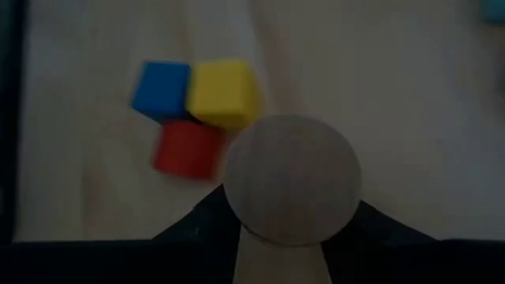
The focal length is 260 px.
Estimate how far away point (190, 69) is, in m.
0.14
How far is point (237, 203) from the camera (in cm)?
6.1
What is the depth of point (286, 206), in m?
0.06
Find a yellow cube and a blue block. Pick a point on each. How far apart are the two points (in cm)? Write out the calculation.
Yellow cube: at (223, 101), depth: about 13.2 cm
Blue block: at (162, 89), depth: about 14.2 cm
Difference in the image plane: about 3.6 cm
Depth difference = 14.2 - 13.2 = 1.0 cm
Total distance = sqrt(difference in the image plane^2 + depth difference^2) = sqrt(3.6^2 + 1.0^2) = 3.7 cm
